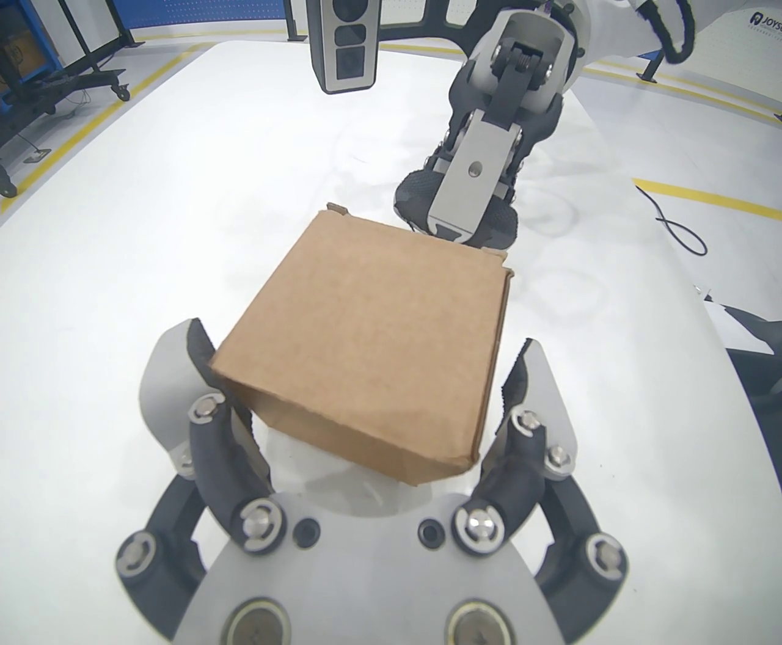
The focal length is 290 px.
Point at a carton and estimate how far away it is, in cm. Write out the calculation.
Location: (368, 341)
Endpoints: (244, 312), (492, 379)
Span in pixels = sqrt((492 - 244)**2 + (379 - 312)**2) = 257 px
True span ~ 8.4 cm
Distance = focal length * true span / span in pixels = 290 * 8.4 / 257 = 9.5 cm
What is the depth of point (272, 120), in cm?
32.2
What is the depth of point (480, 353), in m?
0.10
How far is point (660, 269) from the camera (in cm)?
23.9
